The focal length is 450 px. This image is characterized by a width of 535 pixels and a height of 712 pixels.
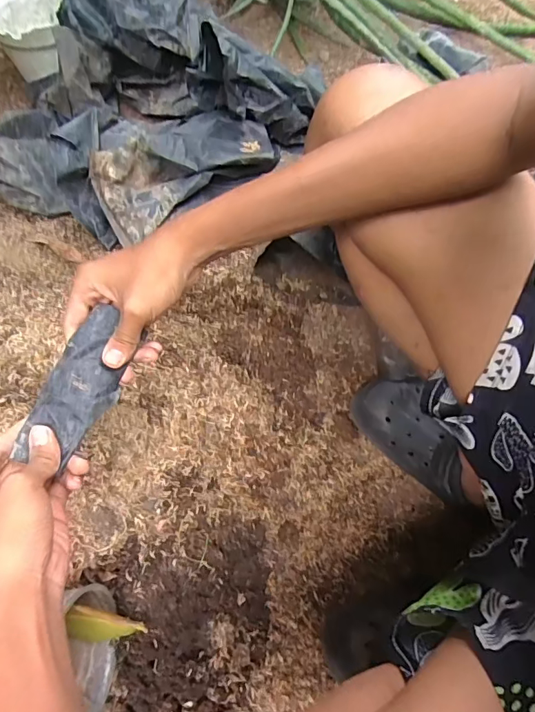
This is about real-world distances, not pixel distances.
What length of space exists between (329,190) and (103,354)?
19.6 cm

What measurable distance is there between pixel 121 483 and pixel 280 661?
0.266 m

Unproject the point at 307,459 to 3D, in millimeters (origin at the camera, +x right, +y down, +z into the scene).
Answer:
(49, 128, 538)

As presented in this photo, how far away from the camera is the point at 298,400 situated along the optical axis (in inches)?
23.71

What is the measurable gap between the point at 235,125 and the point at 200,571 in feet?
1.975

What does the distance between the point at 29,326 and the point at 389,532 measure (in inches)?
19.11

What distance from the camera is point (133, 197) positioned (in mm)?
677

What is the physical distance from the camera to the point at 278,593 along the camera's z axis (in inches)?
19.80

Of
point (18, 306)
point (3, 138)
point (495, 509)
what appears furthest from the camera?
point (3, 138)

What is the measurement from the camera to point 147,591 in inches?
17.29

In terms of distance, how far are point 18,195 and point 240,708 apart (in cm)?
75.3

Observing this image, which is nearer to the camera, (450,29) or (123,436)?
(123,436)

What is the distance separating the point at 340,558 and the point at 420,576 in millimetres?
94

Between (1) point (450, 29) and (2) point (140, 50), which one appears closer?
(2) point (140, 50)

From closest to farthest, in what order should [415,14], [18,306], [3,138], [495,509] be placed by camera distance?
[495,509] → [18,306] → [3,138] → [415,14]

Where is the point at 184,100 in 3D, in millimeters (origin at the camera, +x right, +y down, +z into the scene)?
(-137, -414, 780)

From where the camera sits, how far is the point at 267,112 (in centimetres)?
67.0

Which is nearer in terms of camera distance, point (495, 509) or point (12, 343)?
point (495, 509)

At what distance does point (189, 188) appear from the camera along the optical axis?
2.164 feet

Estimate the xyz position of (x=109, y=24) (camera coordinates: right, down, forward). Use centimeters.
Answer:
(-23.7, -49.2, 72.1)

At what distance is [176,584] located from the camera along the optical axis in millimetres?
452

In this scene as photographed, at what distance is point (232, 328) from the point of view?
0.613 metres

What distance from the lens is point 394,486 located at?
1.844 ft
